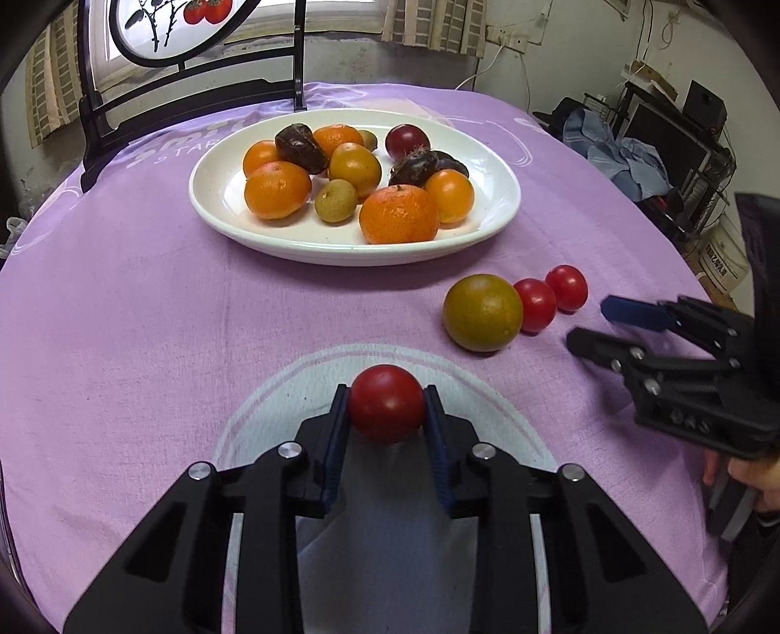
1. Is the red cherry tomato or the green-yellow round fruit the nearer one?
It looks like the red cherry tomato is nearer.
2. Judging by the image, how wide do you think the red cherry tomato is? (in inches) Roughly is fine.
Maybe 1 inch.
3. Range to the white oval plate? (in inches) Roughly is fine.
It's 8 inches away.
